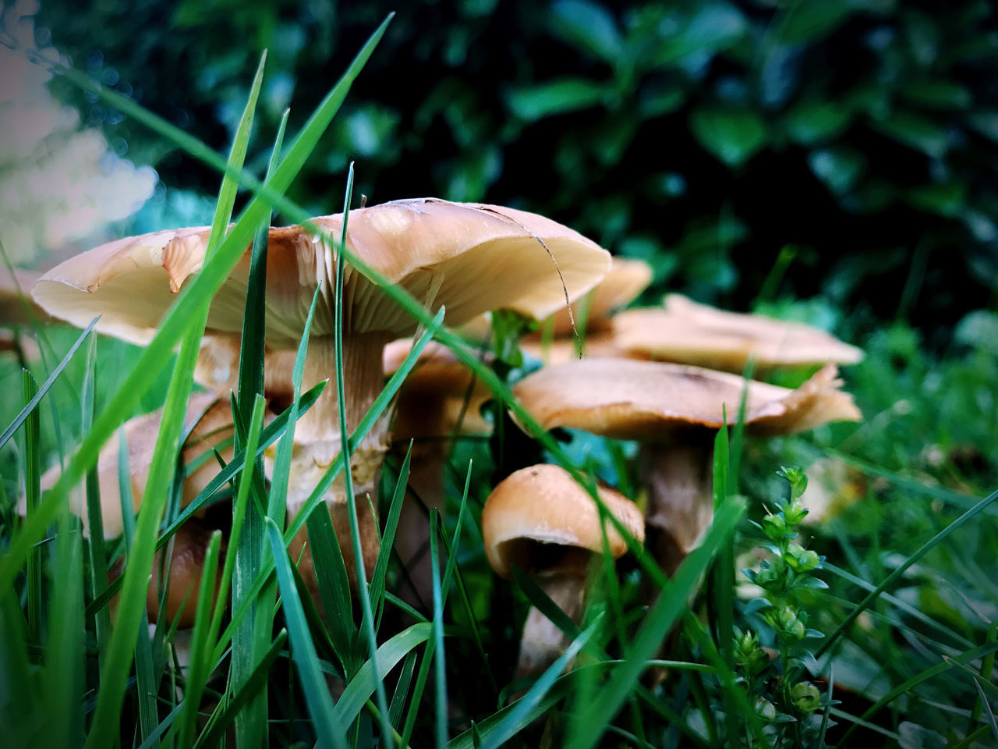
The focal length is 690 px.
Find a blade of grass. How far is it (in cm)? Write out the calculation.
Pixel: (96, 503)
Opposite edges: (90, 339), (99, 662)
Size in the image = √((99 - 90)² + (662 - 339)²) = 323 px
Physical size ≈ 4.3 cm
Distance = focal length × physical size / size in the image = 690 × 4.3 / 323 = 9.2 cm
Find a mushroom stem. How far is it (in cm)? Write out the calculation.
Pixel: (330, 443)
Opposite edges: (313, 591), (348, 335)
Size in the image = √((348 - 313)² + (591 - 335)²) = 258 px
Physical size ≈ 4.6 cm
Distance = focal length × physical size / size in the image = 690 × 4.6 / 258 = 12.3 cm
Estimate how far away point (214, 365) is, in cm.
14.4
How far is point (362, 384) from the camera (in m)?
0.129
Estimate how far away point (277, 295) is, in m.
0.114
